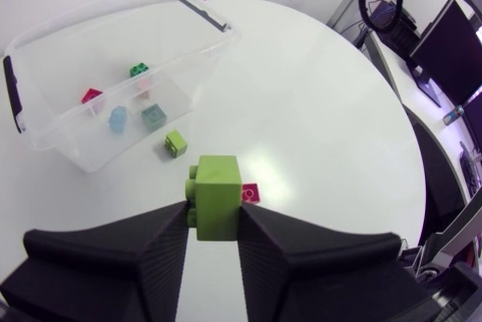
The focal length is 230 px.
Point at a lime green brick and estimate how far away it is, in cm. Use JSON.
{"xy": [216, 195], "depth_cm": 9.4}
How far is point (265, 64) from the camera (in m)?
0.52
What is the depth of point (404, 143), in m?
0.55
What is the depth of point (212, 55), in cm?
25.3
